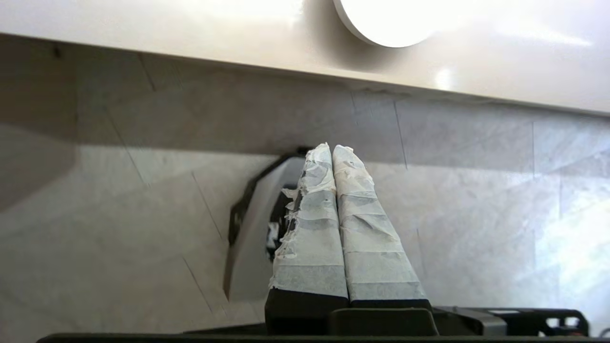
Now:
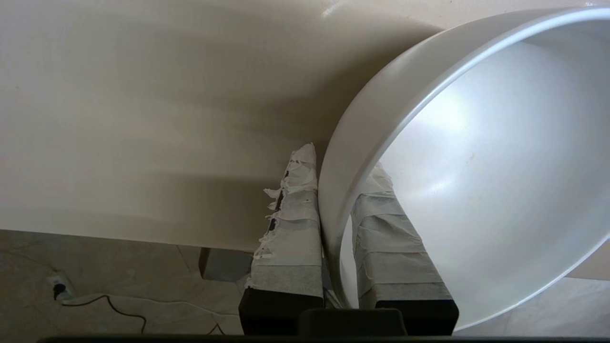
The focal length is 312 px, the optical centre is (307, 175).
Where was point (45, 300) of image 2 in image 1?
out of view
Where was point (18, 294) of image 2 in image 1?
out of view
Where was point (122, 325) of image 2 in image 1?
out of view
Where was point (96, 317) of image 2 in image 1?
out of view
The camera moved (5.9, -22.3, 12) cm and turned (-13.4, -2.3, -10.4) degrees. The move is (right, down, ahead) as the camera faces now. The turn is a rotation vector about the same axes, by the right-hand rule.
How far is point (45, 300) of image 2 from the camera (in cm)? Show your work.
In image 1: out of view, so can't triangulate
Depth by eye ≈ 139.5 cm
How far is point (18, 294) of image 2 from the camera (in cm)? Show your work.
In image 1: out of view, so can't triangulate
Depth by eye ≈ 135.4 cm
